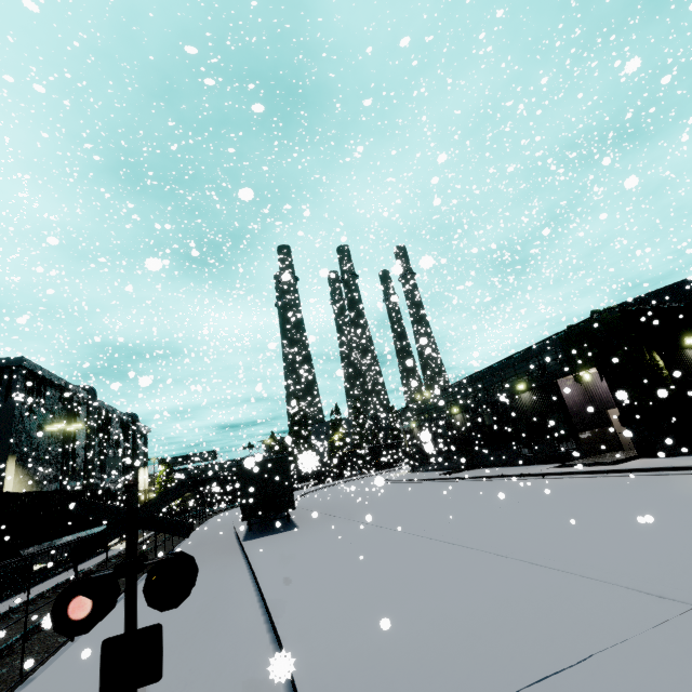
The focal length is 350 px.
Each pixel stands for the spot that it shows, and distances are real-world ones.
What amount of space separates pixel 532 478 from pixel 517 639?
1840cm

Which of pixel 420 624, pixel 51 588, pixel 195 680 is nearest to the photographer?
pixel 420 624

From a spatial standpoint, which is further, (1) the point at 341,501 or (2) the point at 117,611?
(1) the point at 341,501

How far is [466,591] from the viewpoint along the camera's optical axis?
20.7 ft

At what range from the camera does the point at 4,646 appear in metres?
7.72

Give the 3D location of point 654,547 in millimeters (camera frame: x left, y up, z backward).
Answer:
(-6549, -4278, -7340)

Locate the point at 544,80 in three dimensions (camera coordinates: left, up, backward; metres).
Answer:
(-4.82, 6.46, -8.41)

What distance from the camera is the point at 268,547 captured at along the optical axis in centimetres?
1407

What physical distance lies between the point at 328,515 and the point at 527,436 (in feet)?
51.8

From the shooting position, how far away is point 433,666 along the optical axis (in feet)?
14.3

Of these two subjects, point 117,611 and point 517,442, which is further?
point 517,442

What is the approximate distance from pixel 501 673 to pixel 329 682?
213 cm

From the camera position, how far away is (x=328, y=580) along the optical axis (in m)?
8.53

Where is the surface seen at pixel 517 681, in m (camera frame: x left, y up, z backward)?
(-1.88, -3.69, -3.80)

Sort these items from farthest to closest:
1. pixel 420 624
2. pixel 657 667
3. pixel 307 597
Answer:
pixel 307 597 > pixel 420 624 > pixel 657 667

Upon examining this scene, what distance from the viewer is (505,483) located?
20.7 metres

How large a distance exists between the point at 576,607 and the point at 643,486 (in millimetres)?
11387

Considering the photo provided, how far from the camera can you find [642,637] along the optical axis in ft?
13.6

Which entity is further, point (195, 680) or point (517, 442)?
point (517, 442)

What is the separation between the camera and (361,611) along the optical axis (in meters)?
6.38

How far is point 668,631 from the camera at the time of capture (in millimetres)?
4152

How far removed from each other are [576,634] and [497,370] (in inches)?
989

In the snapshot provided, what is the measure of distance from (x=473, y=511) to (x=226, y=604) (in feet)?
32.7
